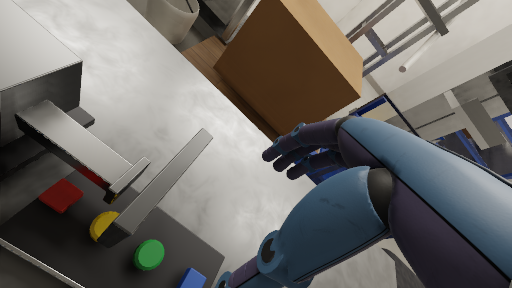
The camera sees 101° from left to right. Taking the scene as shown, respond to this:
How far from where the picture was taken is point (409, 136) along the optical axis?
0.286 feet

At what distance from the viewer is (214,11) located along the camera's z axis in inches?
77.31

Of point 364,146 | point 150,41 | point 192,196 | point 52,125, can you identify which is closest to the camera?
point 364,146

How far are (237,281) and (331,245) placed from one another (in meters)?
0.057

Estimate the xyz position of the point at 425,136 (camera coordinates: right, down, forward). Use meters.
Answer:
(2.029, -0.090, 2.558)

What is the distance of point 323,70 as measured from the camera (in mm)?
1435

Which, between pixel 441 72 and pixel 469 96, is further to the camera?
pixel 441 72

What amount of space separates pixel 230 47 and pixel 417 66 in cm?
508.3

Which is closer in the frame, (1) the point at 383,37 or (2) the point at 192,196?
(2) the point at 192,196

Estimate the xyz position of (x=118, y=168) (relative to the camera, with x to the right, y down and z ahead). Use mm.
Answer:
(-171, 30, 266)

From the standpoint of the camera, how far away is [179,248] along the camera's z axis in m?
0.353

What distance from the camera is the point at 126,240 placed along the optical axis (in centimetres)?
31.4

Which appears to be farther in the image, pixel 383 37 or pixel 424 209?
pixel 383 37

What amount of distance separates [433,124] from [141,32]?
9.845 ft

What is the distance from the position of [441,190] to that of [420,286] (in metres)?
2.757

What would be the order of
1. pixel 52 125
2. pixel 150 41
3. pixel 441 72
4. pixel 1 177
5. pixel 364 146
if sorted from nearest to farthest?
1. pixel 364 146
2. pixel 52 125
3. pixel 1 177
4. pixel 150 41
5. pixel 441 72

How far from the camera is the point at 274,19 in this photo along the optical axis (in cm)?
135.2

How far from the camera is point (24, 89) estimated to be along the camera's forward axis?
0.213 metres

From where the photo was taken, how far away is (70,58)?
242mm

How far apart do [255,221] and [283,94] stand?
1.306 m

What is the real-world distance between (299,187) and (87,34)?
24.94 inches

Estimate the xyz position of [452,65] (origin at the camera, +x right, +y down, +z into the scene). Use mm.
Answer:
(2212, -884, 2406)

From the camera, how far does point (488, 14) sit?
3.903m
